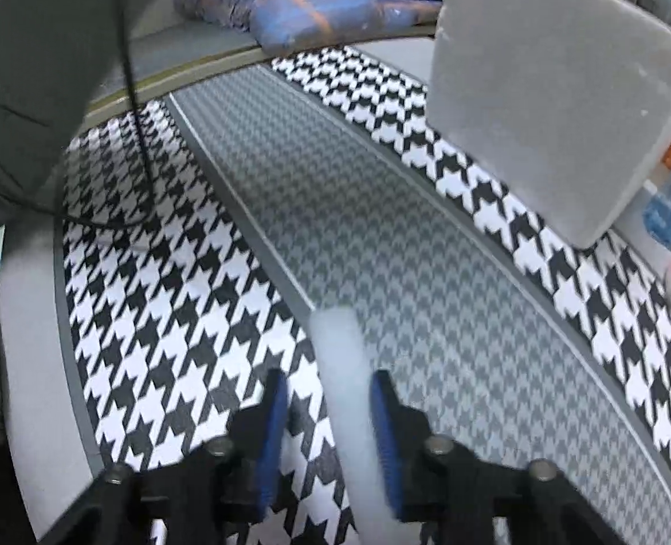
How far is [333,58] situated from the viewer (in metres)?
0.359

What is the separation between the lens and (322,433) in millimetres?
133

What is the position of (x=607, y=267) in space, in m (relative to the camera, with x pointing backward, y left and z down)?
(-0.189, -0.188, -0.006)

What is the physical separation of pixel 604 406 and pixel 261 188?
24.0cm

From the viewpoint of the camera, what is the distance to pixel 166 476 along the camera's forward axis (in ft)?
0.216

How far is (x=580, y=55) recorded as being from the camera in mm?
126

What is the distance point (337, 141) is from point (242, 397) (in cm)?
19.1

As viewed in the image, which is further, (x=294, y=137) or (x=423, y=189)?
(x=294, y=137)

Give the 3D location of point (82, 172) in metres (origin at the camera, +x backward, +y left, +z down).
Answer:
(-0.237, 0.217, -0.090)

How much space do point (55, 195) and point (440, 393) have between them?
316mm

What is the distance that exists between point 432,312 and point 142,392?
144 millimetres

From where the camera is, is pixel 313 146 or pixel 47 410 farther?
pixel 313 146

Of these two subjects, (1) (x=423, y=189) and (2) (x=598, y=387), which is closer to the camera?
(2) (x=598, y=387)

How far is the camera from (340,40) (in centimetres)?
112.1

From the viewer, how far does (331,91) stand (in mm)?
303

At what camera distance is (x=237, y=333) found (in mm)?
158

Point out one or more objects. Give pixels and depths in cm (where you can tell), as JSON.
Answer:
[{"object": "grey sleeve", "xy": [30, 43]}, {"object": "foam box", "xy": [557, 117], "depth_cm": 16.2}, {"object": "white foam strip", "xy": [339, 346], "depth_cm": 14.2}]

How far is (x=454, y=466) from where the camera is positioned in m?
0.069
